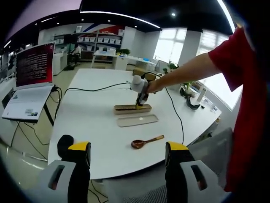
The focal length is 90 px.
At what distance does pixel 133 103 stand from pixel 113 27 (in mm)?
6105

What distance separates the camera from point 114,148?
12.26 inches

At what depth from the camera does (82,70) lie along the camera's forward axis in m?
0.964

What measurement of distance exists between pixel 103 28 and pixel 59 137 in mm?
6307

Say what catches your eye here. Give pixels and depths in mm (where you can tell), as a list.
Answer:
- black cable (93,90)
- brown wooden spoon (145,142): 359 mm

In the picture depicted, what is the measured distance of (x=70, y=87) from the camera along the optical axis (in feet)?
1.903

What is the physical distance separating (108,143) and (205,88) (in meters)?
1.411

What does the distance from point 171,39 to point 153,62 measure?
166.9 cm

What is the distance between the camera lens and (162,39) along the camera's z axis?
3.699 metres

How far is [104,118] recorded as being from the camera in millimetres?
429

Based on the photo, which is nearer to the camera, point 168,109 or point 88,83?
point 168,109

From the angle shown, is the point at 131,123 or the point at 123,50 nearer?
the point at 131,123

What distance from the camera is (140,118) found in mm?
489

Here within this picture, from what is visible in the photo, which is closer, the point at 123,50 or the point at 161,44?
the point at 123,50

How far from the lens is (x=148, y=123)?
47.3 cm

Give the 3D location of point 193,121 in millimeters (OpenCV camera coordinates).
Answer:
(490, 150, 578)

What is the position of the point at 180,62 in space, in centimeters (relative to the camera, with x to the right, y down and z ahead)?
(190.8, -156.8, 289.6)

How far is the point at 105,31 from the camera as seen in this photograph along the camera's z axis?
413.1 cm
